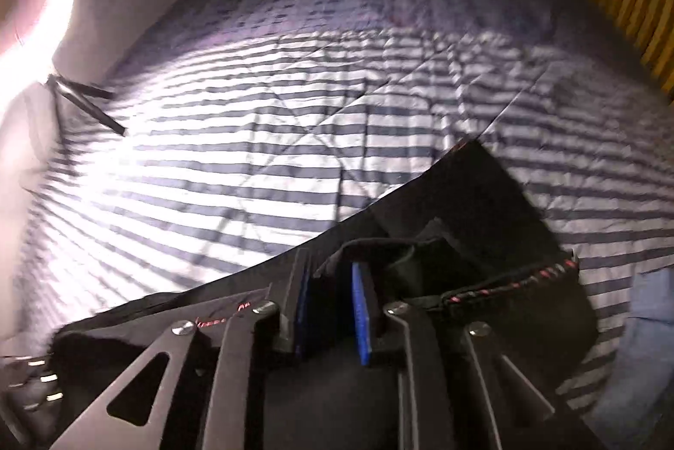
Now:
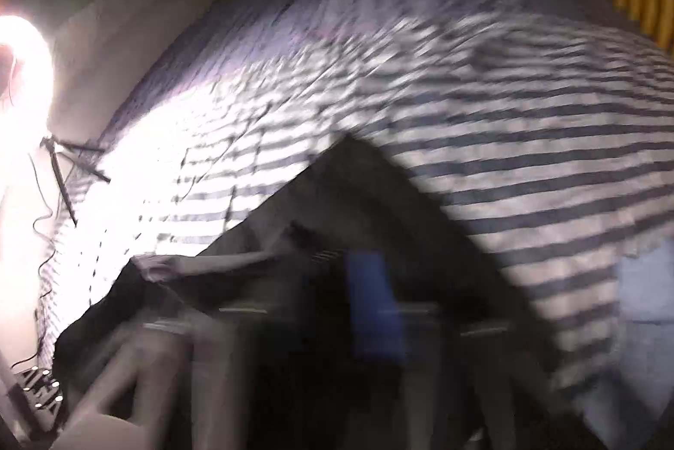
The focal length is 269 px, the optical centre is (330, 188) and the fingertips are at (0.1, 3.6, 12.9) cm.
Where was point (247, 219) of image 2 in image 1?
[371, 207]
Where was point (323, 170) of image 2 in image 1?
[454, 171]
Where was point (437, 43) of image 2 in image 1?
[523, 68]
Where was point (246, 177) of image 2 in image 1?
[355, 159]
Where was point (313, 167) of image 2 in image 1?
[444, 165]
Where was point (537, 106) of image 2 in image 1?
[594, 149]
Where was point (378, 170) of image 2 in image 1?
[499, 181]
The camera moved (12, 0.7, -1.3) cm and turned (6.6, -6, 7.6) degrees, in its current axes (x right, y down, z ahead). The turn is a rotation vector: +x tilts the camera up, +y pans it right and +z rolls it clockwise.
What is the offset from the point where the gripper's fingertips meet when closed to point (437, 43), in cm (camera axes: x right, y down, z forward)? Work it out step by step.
In image 1: (523, 68)
Lens distortion: too large to triangulate
Depth ~ 24.3 cm
Right of the camera ~ 11.6 cm
Down from the camera ~ -15.7 cm
From the fingertips = (right, down, depth) - fingertips = (11.6, -15.7, 24.3) - (0.1, 3.6, 12.9) = (11.5, -19.3, 11.4) cm
If I closed now, would that point be between the fingertips? no
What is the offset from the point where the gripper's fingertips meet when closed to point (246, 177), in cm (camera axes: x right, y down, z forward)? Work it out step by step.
In image 1: (355, 159)
Lens distortion: small
With the camera's turn undone = (355, 159) rotated by (-6.6, 6, -7.6) degrees = (381, 185)
Disparity in x = 381 - 246 = 135 px
Pixels from centre = 381 - 330 = 51 px
Depth = (focal length * move right - pixels from centre * move ahead) / disparity = (269 * 12 - 51 * (-1.3)) / 135 = (3228 - (-66.3)) / 135 = 3294.3 / 135 = 24.4 cm
Right of the camera ~ -7.9 cm
Down from the camera ~ -1.1 cm
From the fingertips = (right, down, depth) - fingertips = (-7.9, -1.1, 24.4) - (0.1, 3.6, 12.9) = (-8.0, -4.7, 11.5) cm
If I closed now, would that point be between the fingertips? no
